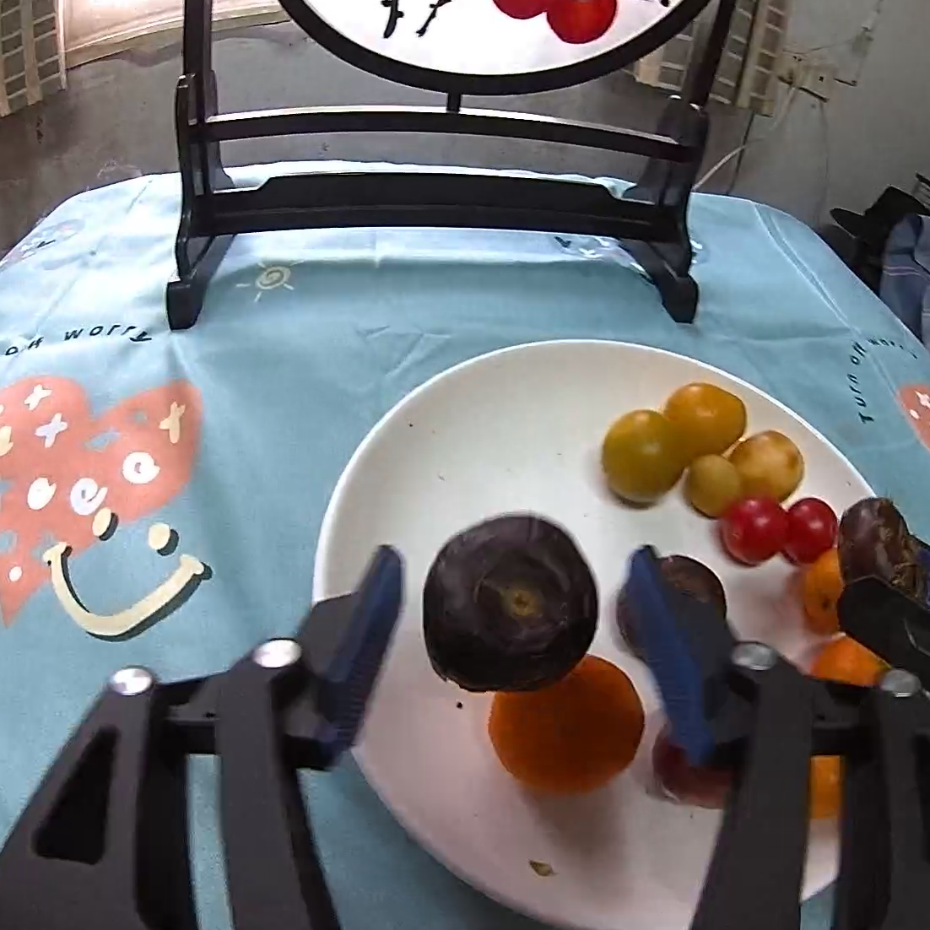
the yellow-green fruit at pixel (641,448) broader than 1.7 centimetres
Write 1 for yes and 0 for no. 1
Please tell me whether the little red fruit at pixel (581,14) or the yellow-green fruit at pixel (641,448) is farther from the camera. It's the little red fruit.
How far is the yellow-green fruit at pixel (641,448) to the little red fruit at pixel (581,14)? Around 0.262 metres.
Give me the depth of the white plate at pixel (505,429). It's about 0.231 metres away.
